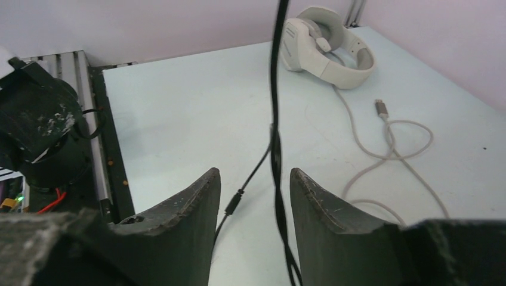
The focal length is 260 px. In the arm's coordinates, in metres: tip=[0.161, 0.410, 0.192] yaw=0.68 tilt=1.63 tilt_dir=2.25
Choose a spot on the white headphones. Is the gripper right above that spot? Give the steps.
White headphones: at (315, 32)
Where the gripper would land: (242, 271)
Error right in the image: about 0.120 m
Error up in the image: about 0.392 m
Image right, in the arm's axes = (cos(yaw), sin(yaw)) = (cos(0.68), sin(0.68)) = (0.778, 0.629)
Image up, in the arm's axes = (-sin(yaw), cos(yaw)) = (-0.629, 0.778)
Move = error right * image right + error up * image up = 0.120 * (0.778, 0.629) + 0.392 * (-0.629, 0.778) = (-0.153, 0.380) m
New position = tip + move = (0.161, 0.410) + (-0.153, 0.380) = (0.008, 0.790) m
Length of the move = sqrt((-0.153)^2 + 0.380^2) = 0.410 m
Lined up (within 0.02 m)? 0.410 >= 0.02, so no
